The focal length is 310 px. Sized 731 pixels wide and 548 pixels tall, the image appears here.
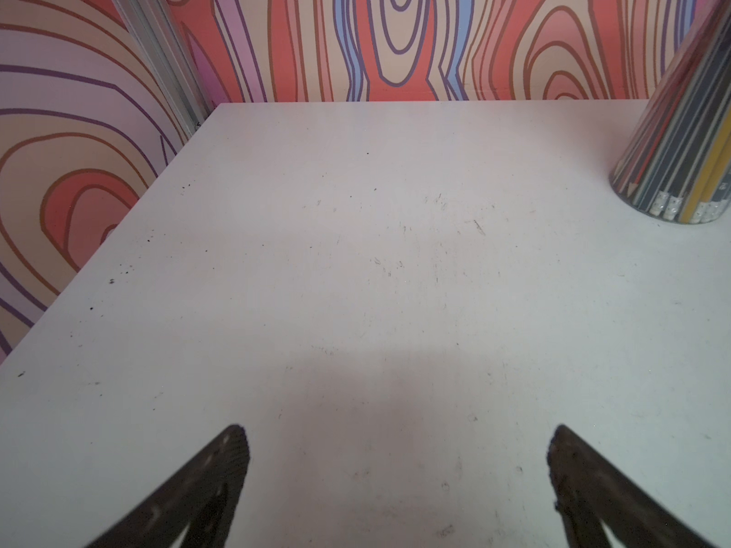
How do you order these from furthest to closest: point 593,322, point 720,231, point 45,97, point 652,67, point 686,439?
point 652,67 → point 45,97 → point 720,231 → point 593,322 → point 686,439

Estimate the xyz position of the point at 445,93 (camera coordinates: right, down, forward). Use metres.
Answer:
(0.103, -0.214, 0.378)

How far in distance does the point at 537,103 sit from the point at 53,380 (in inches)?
19.13

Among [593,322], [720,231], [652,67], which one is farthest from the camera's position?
[652,67]

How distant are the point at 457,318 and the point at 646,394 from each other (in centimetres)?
10.6

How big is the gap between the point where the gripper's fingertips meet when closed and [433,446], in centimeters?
7.1

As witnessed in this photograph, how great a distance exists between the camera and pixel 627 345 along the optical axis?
169mm

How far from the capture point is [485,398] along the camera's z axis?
16.3 cm

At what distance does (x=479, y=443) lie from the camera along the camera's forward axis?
0.15 meters

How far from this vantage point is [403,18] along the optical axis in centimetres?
33.2

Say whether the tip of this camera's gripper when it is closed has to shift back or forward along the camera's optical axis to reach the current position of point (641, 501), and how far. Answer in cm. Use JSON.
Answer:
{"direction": "back", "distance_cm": 3.5}

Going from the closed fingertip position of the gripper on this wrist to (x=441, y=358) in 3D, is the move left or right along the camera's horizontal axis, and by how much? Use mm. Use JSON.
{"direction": "right", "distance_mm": 37}

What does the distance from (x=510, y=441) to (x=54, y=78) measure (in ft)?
1.41

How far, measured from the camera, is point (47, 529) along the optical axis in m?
0.16

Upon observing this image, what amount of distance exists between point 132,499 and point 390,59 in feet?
1.38

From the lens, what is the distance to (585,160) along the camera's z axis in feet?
0.90

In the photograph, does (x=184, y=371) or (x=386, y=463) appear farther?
(x=184, y=371)

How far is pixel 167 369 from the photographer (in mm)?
197

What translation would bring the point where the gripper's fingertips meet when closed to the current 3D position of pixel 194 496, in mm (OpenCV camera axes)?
(-48, 0, -19)

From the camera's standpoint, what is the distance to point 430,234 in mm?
239

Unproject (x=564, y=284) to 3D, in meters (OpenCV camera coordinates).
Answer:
(0.136, 0.006, 0.198)

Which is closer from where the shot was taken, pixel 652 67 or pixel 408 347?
pixel 408 347

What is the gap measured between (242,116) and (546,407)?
417 mm

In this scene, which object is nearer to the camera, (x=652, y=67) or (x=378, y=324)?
(x=378, y=324)

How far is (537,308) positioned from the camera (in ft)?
0.62

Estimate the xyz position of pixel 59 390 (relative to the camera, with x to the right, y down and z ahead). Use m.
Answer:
(-0.179, 0.064, 0.198)

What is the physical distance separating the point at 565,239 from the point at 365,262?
0.15 meters
